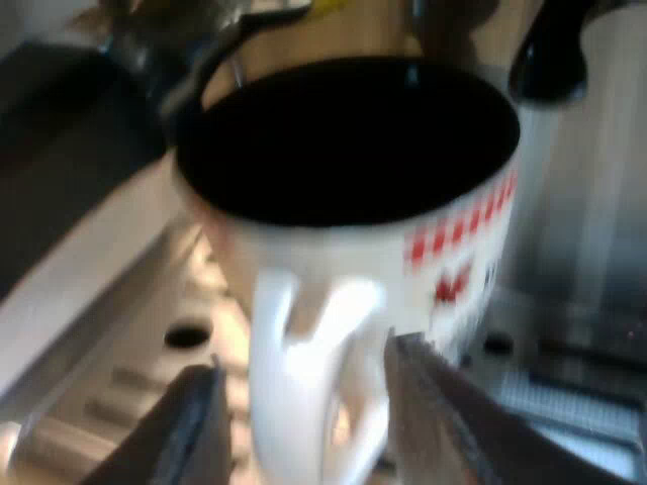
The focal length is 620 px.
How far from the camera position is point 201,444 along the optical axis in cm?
9.2

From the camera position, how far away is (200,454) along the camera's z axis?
3.60 inches

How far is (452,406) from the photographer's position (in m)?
0.098

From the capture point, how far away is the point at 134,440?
0.087 meters

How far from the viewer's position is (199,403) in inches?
3.73

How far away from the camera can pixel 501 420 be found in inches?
3.66

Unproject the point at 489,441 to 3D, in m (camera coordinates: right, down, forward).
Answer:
(0.022, 0.027, 0.089)

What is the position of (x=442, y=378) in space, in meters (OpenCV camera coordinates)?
(0.019, 0.021, 0.105)

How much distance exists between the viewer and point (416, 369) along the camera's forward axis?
0.362 feet

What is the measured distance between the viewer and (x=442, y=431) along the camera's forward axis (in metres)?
0.100

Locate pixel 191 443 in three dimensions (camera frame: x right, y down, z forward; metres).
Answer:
(-0.020, 0.027, 0.087)

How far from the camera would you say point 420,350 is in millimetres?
116
